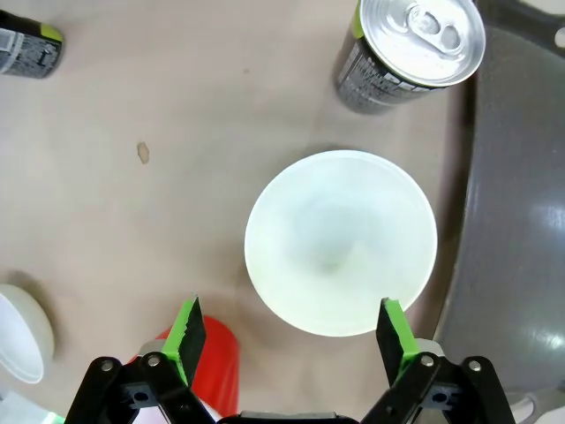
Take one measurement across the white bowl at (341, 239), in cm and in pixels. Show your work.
Actual size ~ 11.4 cm
Edges: (258, 294), (421, 191)
Size in pixels = sqrt((421 - 258)**2 + (294 - 191)**2) = 193 px
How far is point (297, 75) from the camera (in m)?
0.208
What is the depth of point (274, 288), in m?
0.188
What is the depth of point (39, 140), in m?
0.230
